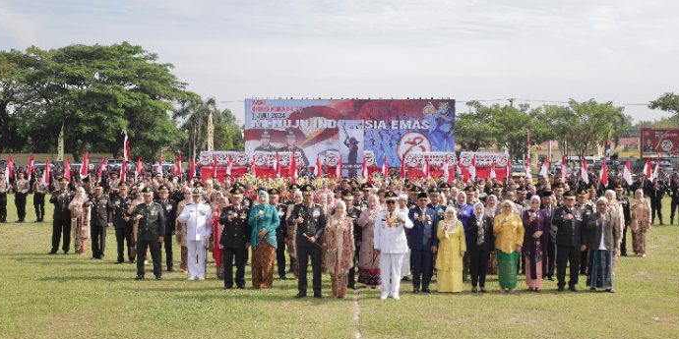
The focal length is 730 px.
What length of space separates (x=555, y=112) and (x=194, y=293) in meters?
49.6

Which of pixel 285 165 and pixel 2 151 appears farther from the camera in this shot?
pixel 2 151

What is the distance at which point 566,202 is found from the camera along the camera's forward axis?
461 inches

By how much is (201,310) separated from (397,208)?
10.7 feet

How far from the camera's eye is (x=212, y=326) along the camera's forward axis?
8844 millimetres

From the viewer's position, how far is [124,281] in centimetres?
1221

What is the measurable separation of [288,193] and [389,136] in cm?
3270

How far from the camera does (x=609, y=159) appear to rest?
2318 inches

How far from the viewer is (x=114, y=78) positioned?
54470mm

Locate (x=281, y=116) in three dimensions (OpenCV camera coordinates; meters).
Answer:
(-3.79, -3.50, 48.36)

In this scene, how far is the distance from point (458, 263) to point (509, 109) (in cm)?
4879

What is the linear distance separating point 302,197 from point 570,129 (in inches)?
1879

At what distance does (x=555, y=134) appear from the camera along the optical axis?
56.4 metres

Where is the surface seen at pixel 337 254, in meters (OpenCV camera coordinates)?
(-0.04, 1.26, 10.94)

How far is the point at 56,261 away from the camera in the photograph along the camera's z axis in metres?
14.4

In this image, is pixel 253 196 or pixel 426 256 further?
pixel 253 196

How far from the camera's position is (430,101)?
47.9 metres

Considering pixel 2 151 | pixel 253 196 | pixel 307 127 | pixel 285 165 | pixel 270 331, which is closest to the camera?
pixel 270 331

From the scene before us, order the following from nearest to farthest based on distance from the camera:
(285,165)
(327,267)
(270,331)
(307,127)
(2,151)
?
(270,331) → (327,267) → (285,165) → (307,127) → (2,151)

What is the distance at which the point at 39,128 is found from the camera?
53201 millimetres

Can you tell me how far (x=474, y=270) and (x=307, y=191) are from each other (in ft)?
9.71

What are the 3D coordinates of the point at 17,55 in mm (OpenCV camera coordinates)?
(-24435, -8656, 55830)

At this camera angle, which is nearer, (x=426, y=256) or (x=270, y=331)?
(x=270, y=331)
